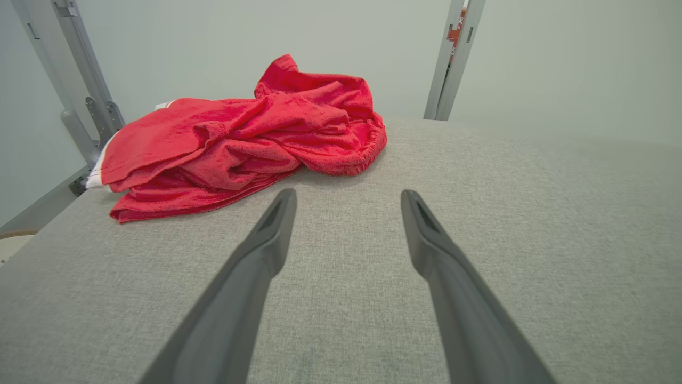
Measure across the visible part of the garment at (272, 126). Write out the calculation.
Physical span ≈ 31.6 cm
Opposite edges: (92, 170), (371, 102)
Span in the image = sqrt((371 - 92)^2 + (170 - 102)^2) = 287 px
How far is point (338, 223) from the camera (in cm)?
23.7
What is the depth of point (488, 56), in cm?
66.6
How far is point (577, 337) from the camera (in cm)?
17.2
